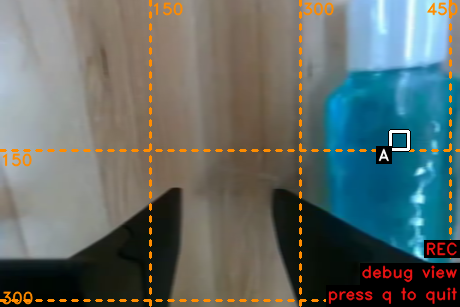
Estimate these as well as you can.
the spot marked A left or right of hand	right
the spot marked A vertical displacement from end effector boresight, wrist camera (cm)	up by 2.8
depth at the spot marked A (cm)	8.6
